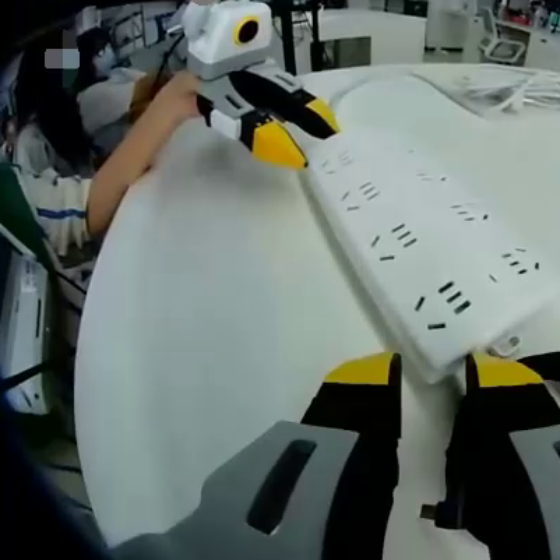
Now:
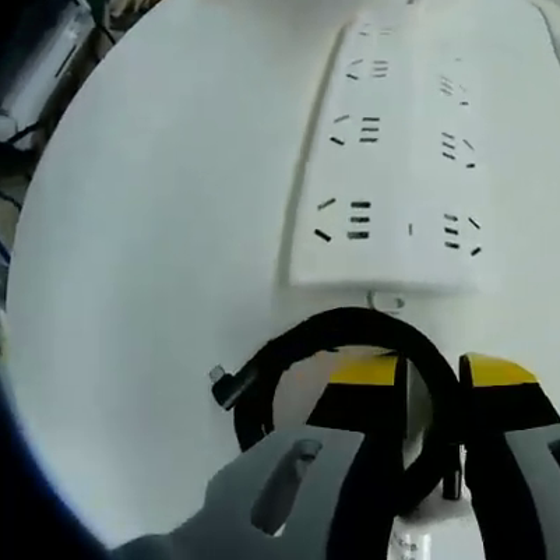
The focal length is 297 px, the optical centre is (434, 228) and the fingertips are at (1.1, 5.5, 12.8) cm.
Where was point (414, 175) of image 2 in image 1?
[460, 245]
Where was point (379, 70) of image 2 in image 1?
[368, 192]
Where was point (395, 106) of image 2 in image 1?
[405, 209]
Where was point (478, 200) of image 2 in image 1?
[509, 234]
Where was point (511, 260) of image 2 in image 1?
[559, 258]
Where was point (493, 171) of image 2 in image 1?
[498, 209]
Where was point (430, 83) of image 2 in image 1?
[411, 178]
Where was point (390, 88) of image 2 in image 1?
[389, 200]
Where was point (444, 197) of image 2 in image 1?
[490, 245]
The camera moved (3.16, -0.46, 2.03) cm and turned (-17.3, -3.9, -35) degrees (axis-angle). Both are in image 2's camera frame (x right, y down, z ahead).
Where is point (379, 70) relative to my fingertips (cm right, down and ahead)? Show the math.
Same point in image 1: (368, 192)
Lens distortion: too large to triangulate
Estimated depth ≈ 15.2 cm
Right of the camera ≈ -3.2 cm
Down from the camera ≈ -9.2 cm
From the fingertips = (right, down, depth) − fingertips = (-3.2, -9.2, 15.2) − (1.1, 5.5, 12.8) = (-4.3, -14.7, 2.4) cm
Between the fingers? no
